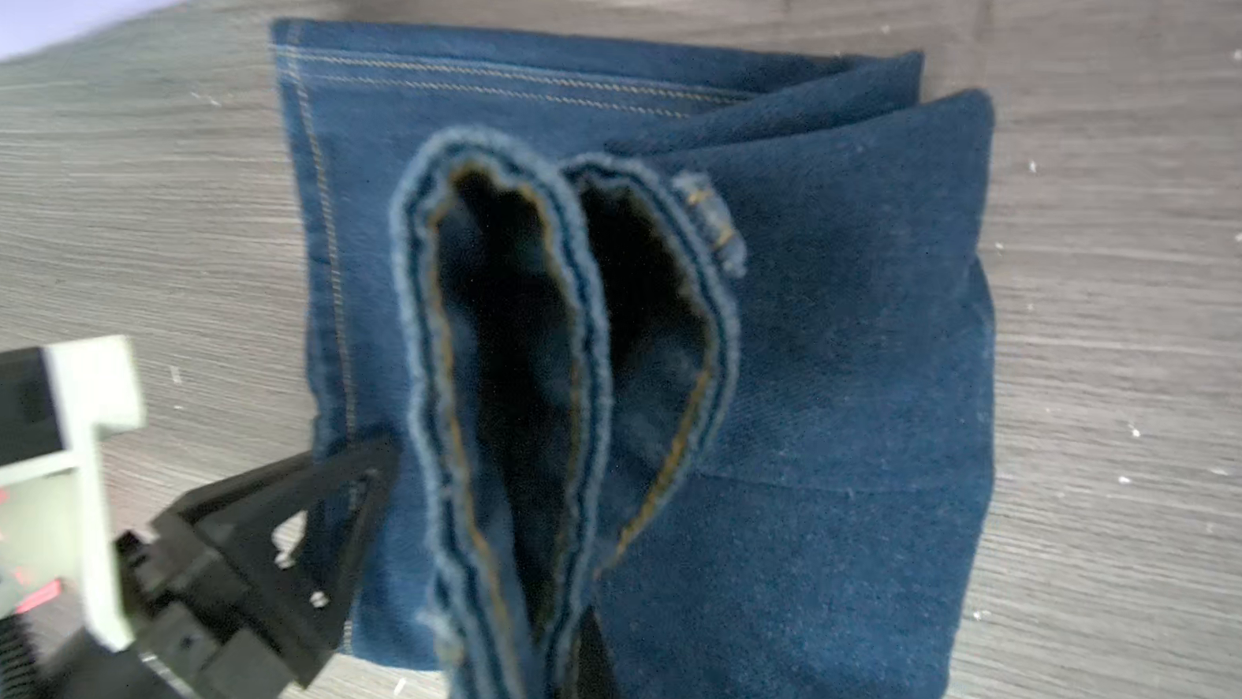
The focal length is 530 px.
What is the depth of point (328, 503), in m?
0.217
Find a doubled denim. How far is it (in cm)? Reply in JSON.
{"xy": [775, 619], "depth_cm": 19.1}
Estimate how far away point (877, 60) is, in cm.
16.9
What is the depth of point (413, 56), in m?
0.221
